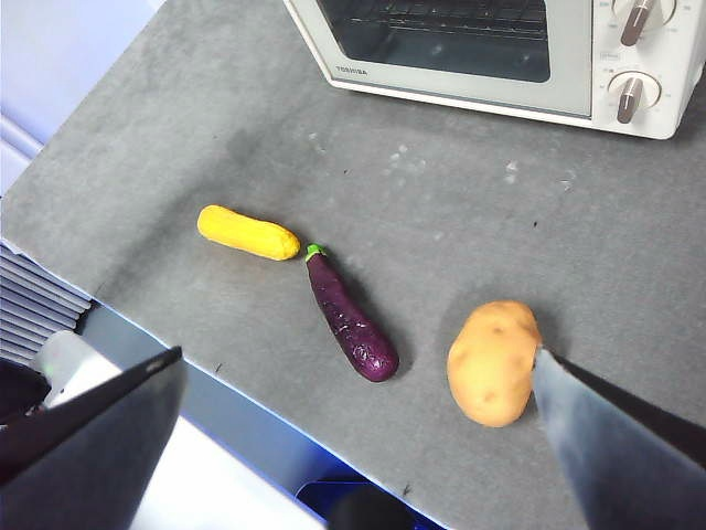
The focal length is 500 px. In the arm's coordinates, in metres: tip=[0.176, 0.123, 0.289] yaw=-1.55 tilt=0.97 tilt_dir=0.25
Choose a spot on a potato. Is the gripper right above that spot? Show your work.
Potato: pixel (491, 353)
Going straight down, the gripper lands at: (478, 497)
Gap right in the picture ≈ 0.026 m
Gap up in the picture ≈ 0.083 m
Picture right, in the arm's axes = (cos(yaw), sin(yaw)) = (cos(-1.55), sin(-1.55)) = (0.021, -1.000)
Picture up, in the arm's axes = (-sin(yaw), cos(yaw)) = (1.000, 0.021)
Move = gap right * picture right + gap up * picture up = 0.026 * (0.021, -1.000) + 0.083 * (1.000, 0.021) = (0.084, -0.024) m
Target = tip + move = (0.176, 0.123) + (0.084, -0.024) = (0.260, 0.099) m
Length of the move = sqrt(0.084^2 + (-0.024)^2) = 0.087 m
Lined up (within 0.02 m)? 0.087 >= 0.02, so no
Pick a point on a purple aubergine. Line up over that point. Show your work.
Purple aubergine: pixel (368, 350)
Going straight down, the gripper lands at: (478, 497)
Gap right in the picture ≈ -0.072 m
Gap up in the picture ≈ 0.107 m
Picture right, in the arm's axes = (cos(yaw), sin(yaw)) = (cos(-1.55), sin(-1.55)) = (0.021, -1.000)
Picture up, in the arm's axes = (-sin(yaw), cos(yaw)) = (1.000, 0.021)
Move = gap right * picture right + gap up * picture up = -0.072 * (0.021, -1.000) + 0.107 * (1.000, 0.021) = (0.105, 0.074) m
Target = tip + move = (0.176, 0.123) + (0.105, 0.074) = (0.281, 0.197) m
Length of the move = sqrt(0.105^2 + 0.074^2) = 0.128 m
Already lined up (within 0.02 m)? 0.128 >= 0.02, so no
